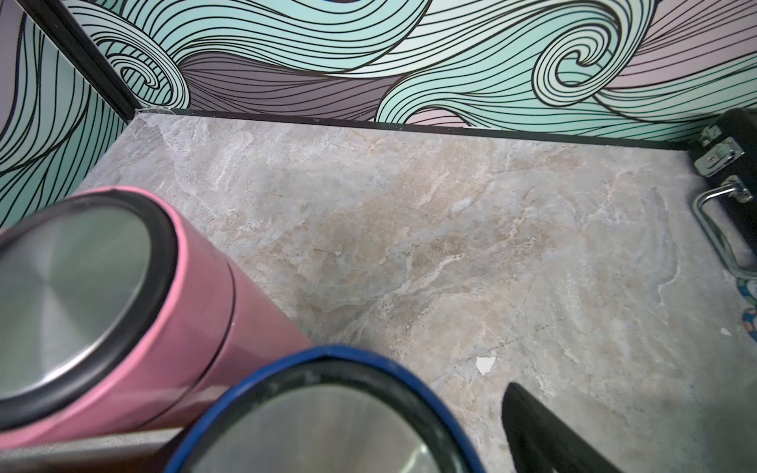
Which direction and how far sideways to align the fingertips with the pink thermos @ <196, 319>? Left by 5 centimeters
